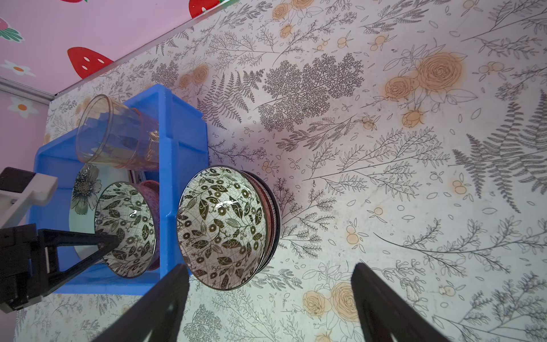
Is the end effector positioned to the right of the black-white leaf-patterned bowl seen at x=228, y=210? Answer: Yes
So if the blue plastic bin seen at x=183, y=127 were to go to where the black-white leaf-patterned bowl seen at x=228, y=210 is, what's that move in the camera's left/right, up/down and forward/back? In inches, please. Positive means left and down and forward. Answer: -3.0, +4.0, -1.9
